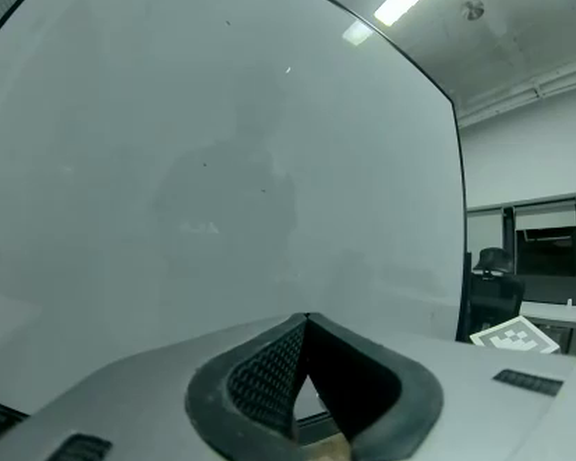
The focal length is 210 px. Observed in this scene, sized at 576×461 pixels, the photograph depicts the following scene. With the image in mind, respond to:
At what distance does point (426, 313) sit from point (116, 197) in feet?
1.81

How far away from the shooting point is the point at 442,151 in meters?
0.46

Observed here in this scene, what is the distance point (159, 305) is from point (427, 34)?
289.6 cm

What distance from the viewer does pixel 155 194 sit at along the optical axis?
0.634 feet

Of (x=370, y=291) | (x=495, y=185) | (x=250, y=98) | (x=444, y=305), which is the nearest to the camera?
(x=250, y=98)

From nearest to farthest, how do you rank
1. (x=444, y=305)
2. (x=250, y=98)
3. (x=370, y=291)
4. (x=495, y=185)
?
(x=250, y=98) → (x=370, y=291) → (x=444, y=305) → (x=495, y=185)

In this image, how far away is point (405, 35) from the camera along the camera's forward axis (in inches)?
58.53

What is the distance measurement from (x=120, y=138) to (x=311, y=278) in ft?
0.88

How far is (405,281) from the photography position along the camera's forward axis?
356mm

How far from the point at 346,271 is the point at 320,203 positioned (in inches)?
4.15

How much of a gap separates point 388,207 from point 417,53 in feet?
8.69

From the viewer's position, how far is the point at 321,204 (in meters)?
0.28

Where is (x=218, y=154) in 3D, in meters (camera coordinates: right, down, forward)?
(-0.078, -0.083, 0.220)

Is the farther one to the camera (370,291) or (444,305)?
(444,305)

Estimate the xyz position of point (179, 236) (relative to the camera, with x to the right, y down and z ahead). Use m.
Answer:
(-0.109, 0.007, 0.203)

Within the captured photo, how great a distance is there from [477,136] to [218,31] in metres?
3.39

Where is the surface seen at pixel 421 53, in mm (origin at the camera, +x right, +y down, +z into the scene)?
(1474, -1969, 1615)

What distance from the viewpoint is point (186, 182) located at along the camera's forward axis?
0.676 feet

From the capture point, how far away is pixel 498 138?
180.4 centimetres

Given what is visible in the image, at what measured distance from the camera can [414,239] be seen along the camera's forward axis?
0.37 meters

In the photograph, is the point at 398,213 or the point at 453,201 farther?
the point at 453,201

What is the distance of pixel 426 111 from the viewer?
0.43m

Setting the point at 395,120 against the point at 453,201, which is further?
the point at 453,201
